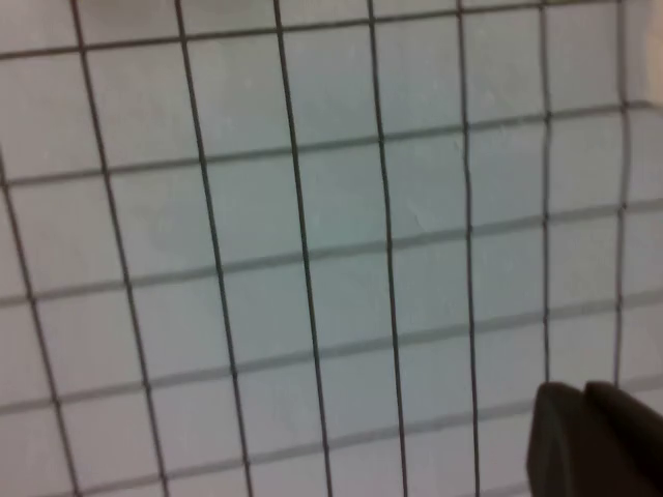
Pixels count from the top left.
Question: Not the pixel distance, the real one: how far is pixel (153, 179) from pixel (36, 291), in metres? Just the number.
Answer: 0.074

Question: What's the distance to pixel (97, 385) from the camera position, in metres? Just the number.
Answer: 0.305

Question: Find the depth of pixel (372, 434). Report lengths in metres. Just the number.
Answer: 0.334

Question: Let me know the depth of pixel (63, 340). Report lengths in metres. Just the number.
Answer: 0.296

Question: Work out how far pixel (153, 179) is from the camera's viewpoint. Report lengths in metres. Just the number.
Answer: 0.284

